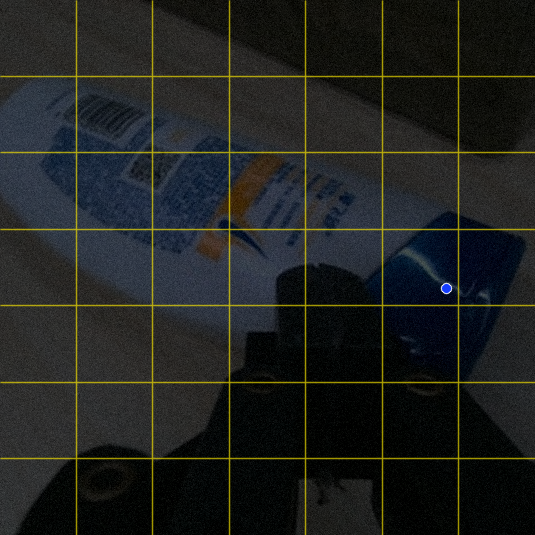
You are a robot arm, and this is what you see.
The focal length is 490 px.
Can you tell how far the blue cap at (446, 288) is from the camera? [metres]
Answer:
0.091
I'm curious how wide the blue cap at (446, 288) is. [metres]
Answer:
0.023
